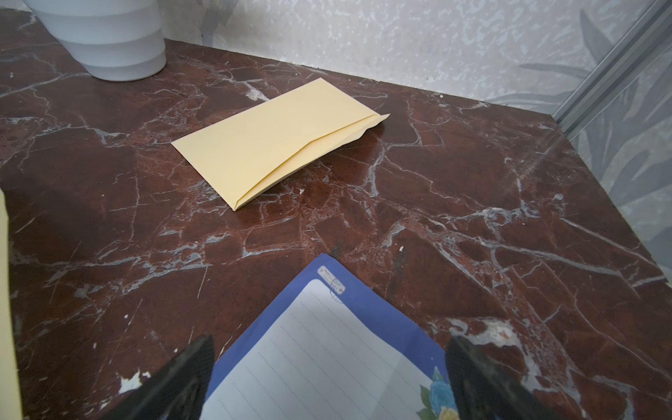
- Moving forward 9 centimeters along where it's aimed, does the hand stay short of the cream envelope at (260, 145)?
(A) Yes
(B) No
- (A)
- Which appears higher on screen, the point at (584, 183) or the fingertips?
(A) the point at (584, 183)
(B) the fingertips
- (A)
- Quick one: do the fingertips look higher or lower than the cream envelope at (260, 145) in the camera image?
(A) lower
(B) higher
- (A)
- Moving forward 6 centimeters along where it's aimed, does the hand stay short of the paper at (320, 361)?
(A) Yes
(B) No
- (B)
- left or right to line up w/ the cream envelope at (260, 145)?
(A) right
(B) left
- (B)
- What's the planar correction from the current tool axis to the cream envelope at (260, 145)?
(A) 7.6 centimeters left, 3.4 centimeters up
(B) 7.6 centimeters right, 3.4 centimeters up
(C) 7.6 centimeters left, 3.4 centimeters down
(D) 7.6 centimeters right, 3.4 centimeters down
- (A)
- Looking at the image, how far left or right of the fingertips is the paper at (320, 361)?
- 0.6 centimeters left
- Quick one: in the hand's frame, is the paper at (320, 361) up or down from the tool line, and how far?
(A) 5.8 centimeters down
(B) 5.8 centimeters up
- (A)
